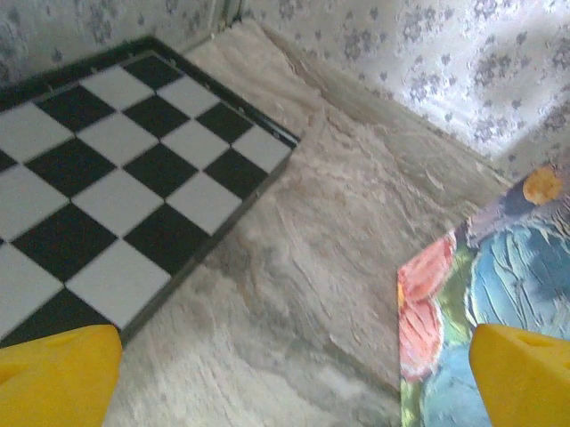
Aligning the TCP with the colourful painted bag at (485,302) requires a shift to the right.
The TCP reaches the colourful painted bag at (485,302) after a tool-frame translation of 123 millimetres to the right, 75 millimetres down and 108 millimetres forward.
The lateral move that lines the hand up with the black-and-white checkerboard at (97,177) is 131 millimetres to the left.
